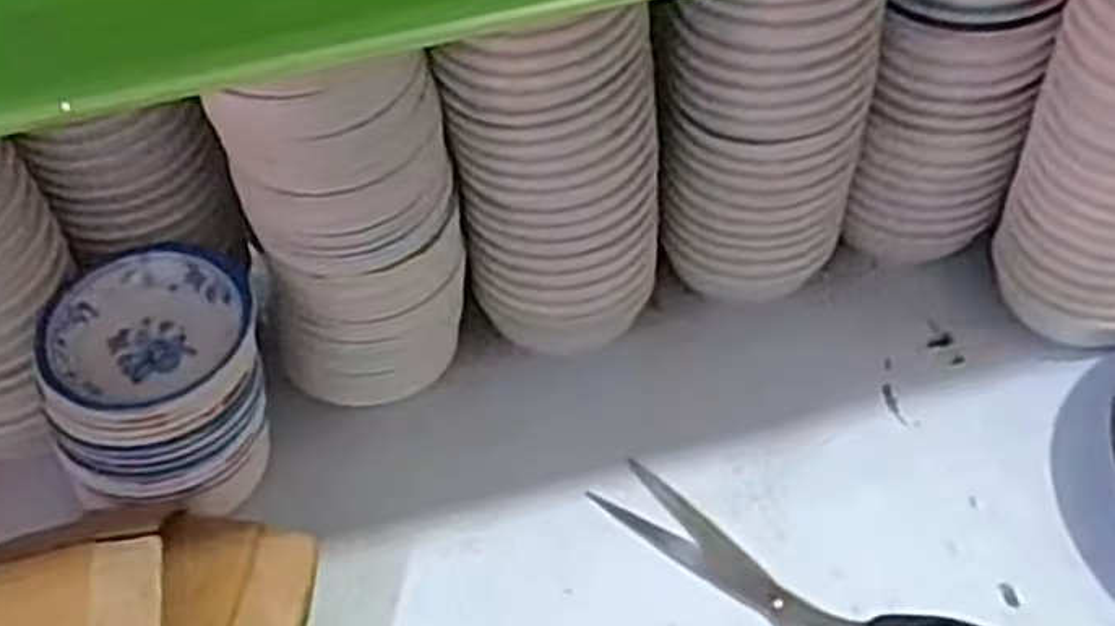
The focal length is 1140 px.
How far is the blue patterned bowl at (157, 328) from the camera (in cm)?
47.1
